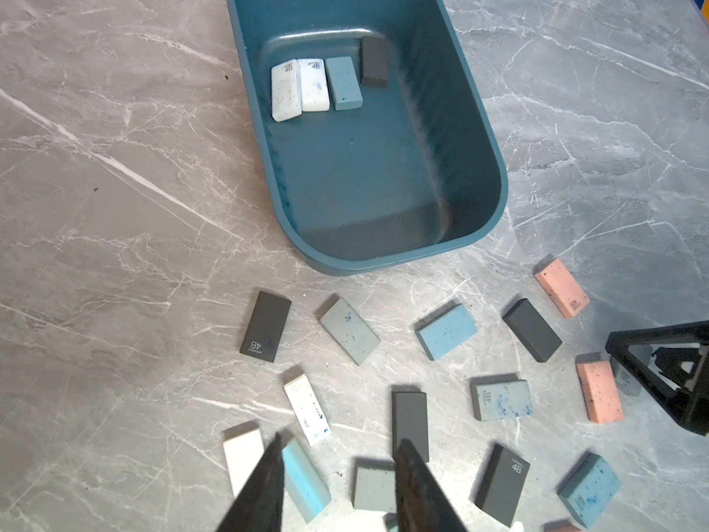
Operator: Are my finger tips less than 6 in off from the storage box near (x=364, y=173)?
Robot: no
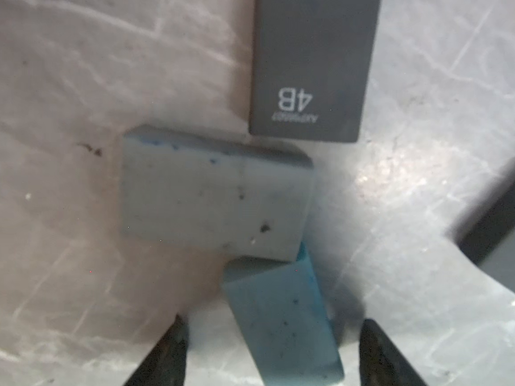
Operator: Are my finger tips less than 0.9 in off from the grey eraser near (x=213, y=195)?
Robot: no
